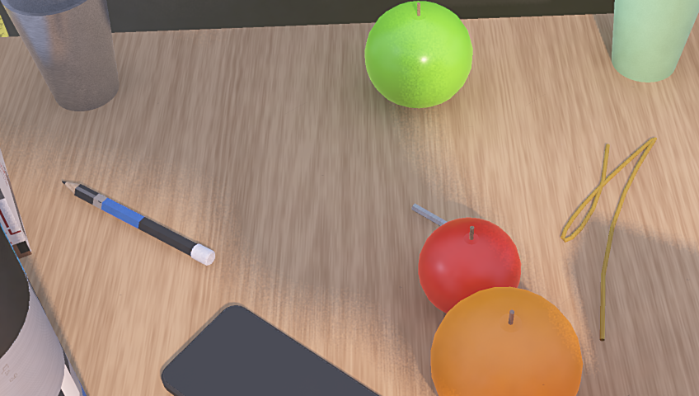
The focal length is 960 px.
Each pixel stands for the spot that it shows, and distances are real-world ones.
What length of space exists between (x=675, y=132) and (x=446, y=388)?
0.302 metres

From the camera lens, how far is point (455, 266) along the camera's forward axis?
1.845ft

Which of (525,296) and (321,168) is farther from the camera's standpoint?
(321,168)

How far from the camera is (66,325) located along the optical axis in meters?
0.614

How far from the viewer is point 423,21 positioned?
0.682 metres

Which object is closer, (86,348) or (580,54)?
(86,348)

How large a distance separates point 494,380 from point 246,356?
162 millimetres

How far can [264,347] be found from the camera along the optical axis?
1.919 ft

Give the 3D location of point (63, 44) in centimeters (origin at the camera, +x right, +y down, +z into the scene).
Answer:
(-20.6, -11.0, 68.9)

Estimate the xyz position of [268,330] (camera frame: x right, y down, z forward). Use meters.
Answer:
(-0.050, 0.082, 0.593)

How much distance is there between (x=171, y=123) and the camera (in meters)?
0.733

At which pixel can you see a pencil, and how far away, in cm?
[143, 223], 65.4 cm

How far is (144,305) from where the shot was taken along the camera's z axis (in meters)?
0.621

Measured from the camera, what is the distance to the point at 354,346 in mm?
592

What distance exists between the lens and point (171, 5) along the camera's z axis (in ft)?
3.236

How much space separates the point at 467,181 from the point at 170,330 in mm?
231

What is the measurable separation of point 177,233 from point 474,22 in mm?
310

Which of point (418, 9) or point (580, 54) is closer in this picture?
point (418, 9)
